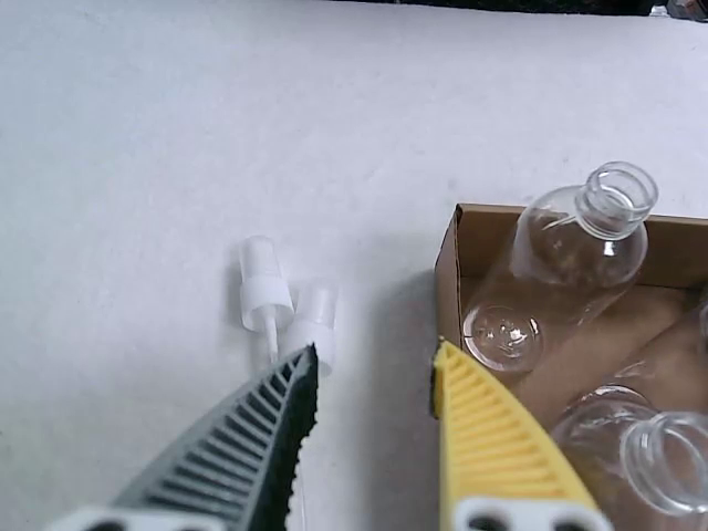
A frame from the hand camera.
(1) If I'm looking through this camera, how far away is the surface at <222, 186>?
Solution: Roughly 27.1 cm
(2) Which one is more in the foreground, the surface at <556, 40> or the surface at <283, 183>?
Solution: The surface at <283, 183>
(3) Estimate the camera's range to the surface at <204, 96>.
Solution: Roughly 30.2 cm
(4) Depth reading at the surface at <365, 245>?
Solution: Roughly 26.1 cm
(5) So how far is the surface at <288, 97> from the surface at <550, 393>?
Solution: Roughly 21.8 cm
